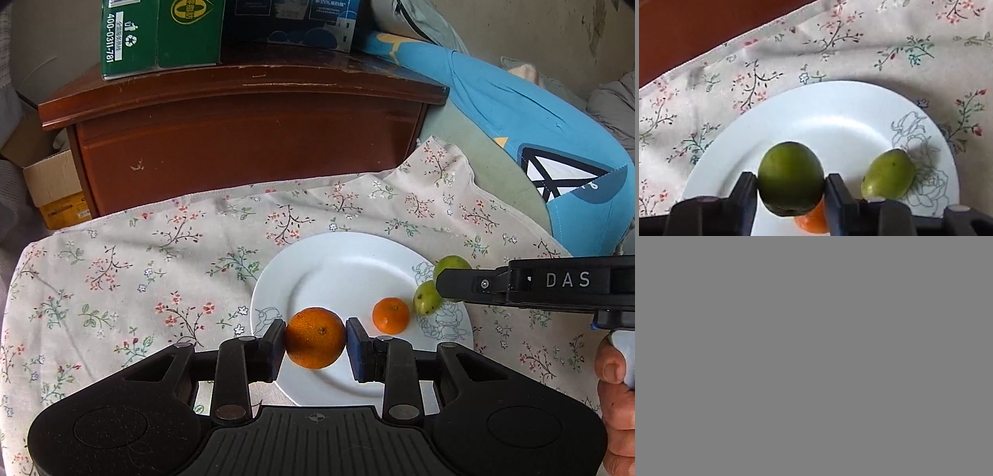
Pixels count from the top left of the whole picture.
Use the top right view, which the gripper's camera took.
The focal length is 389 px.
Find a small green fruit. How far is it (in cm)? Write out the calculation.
Position in the image: (886, 180)
Edges: (865, 175), (916, 173)
Span in pixels = √((916 − 865)² + (175 − 173)²) = 51 px
Actual span ≈ 3.0 cm
Depth = focal length × actual span ÷ span in pixels = 389 × 3.0 ÷ 51 = 22.9 cm
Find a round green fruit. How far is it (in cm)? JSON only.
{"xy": [792, 178], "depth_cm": 13.5}
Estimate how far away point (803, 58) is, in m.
0.34
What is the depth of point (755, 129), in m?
0.31
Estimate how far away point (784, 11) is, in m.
0.39
